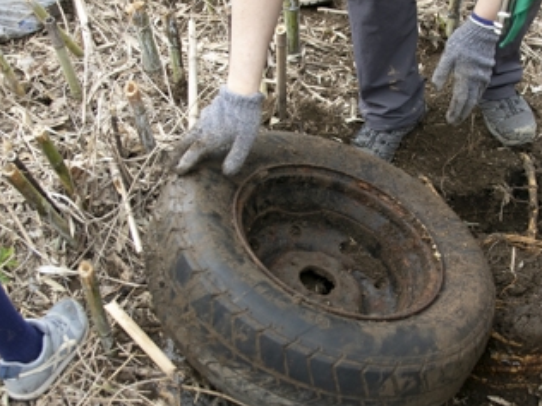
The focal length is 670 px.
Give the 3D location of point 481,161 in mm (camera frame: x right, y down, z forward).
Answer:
(980, -194, 3042)

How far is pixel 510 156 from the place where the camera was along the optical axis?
10.0 feet

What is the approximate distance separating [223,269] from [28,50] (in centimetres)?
202

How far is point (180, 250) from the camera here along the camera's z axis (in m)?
2.09

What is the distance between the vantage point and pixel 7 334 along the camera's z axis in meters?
2.13

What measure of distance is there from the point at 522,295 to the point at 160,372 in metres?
1.32

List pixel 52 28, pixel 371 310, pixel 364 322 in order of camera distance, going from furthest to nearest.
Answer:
1. pixel 52 28
2. pixel 371 310
3. pixel 364 322

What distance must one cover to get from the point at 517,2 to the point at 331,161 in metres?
0.88

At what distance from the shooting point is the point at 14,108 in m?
3.13

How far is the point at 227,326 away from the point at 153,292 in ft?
1.07

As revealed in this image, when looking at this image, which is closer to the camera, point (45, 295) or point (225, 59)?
point (45, 295)

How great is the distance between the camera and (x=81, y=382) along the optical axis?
2295 mm

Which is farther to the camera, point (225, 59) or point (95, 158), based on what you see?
point (225, 59)

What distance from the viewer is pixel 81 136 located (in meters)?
3.02

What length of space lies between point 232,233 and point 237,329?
1.17ft

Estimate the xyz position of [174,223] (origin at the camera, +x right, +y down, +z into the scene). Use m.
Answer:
(-0.30, 0.07, 2.17)

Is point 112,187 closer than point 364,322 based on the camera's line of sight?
No

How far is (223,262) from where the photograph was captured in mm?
2039

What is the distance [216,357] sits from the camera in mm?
1966

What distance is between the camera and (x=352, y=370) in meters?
1.90

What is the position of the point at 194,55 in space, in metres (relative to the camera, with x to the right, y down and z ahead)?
(-0.35, -0.70, 3.30)

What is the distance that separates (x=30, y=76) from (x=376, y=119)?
1622mm

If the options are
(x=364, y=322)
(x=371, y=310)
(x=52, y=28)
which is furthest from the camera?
(x=52, y=28)
